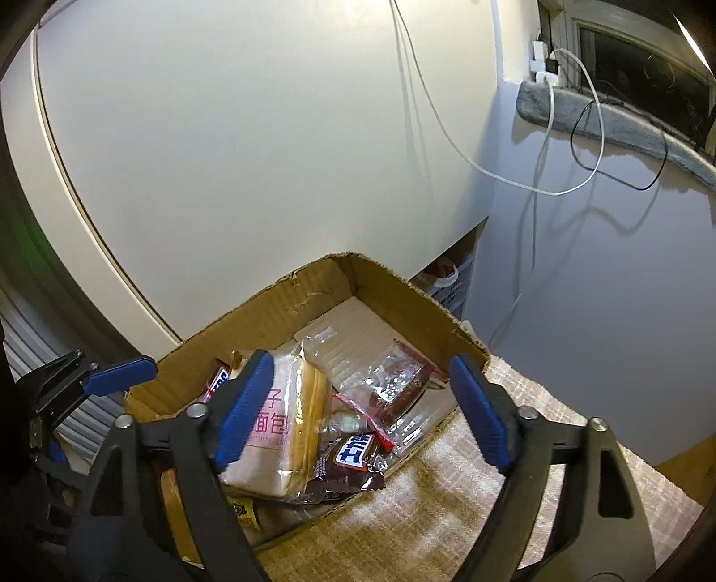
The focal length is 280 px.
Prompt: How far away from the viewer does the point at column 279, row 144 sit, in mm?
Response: 221 mm

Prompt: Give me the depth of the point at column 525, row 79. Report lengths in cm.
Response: 40 cm

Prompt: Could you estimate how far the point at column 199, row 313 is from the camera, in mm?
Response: 246 mm

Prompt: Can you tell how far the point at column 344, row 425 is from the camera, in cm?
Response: 16 cm

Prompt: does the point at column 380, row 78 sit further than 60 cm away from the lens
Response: nope

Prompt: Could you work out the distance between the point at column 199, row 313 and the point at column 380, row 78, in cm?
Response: 32 cm

